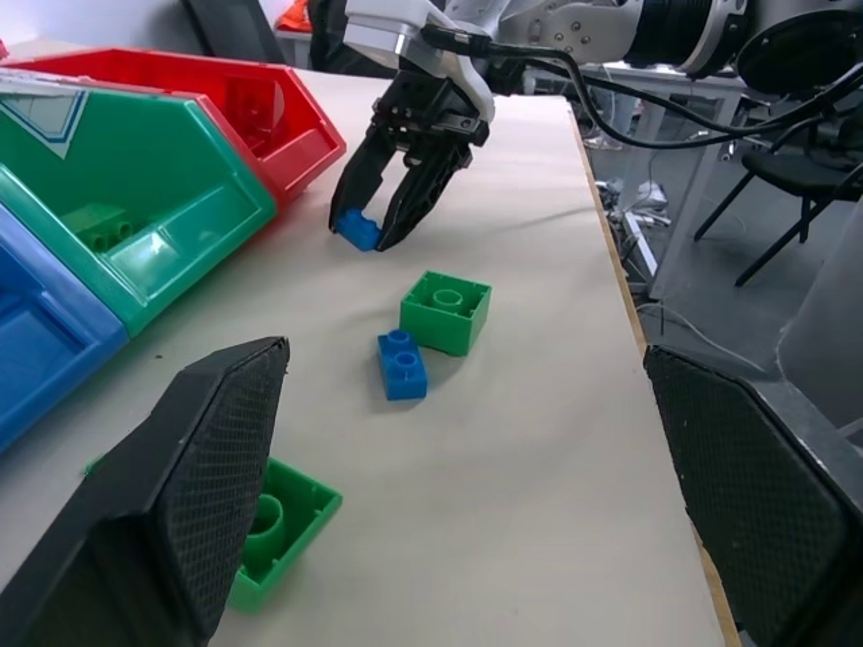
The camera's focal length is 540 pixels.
Query: Given a maximum jaw aperture of 3.4 centimeters, is the blue block at pixel (406,380) too wide to be grasped between the jaws? (yes/no)
Result: No.
Query: Okay, so there's the blue block at pixel (406,380). Is the blue brick at pixel (360,229) closer to the camera than that, or farther?
Result: Farther.
Query: For the blue block at pixel (406,380) to reach the blue brick at pixel (360,229), which vertical direction in the image does it need to move?
Result: Up.
